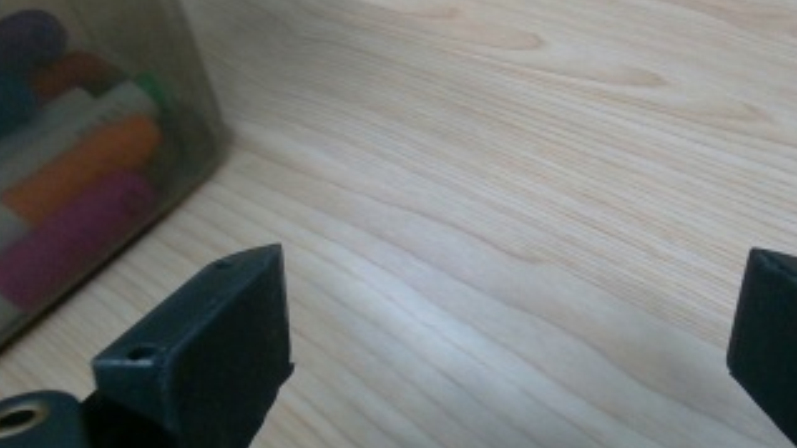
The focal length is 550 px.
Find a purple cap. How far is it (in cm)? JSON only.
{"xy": [46, 260], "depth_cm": 15.1}
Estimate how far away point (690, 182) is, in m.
0.173
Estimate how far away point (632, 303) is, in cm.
14.9
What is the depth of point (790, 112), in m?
0.189
